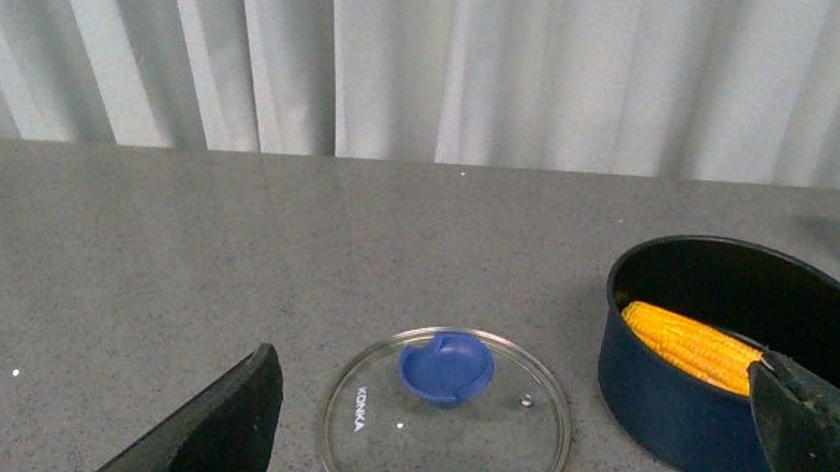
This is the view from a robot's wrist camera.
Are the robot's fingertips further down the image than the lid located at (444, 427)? no
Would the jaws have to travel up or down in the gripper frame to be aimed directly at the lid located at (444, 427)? down
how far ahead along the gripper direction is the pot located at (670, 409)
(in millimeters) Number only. 171
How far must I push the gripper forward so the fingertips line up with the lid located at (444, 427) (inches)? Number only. 7.8
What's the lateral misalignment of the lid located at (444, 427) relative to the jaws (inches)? left: 0.6
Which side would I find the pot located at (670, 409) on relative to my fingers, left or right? right
